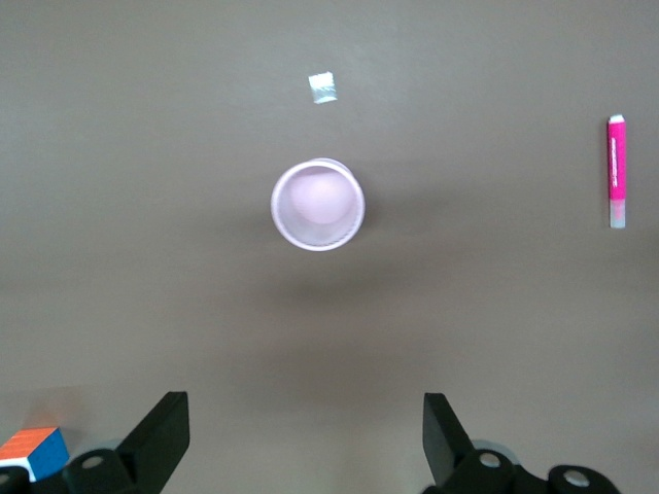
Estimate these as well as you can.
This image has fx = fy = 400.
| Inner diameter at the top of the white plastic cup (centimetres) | 8.3 |
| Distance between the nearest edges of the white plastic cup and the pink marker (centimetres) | 28.9 |
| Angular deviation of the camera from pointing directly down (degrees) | 16 |
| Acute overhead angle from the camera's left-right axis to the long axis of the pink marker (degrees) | 77 |
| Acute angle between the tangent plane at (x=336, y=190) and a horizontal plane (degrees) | 3 |
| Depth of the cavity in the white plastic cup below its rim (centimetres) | 9.1 |
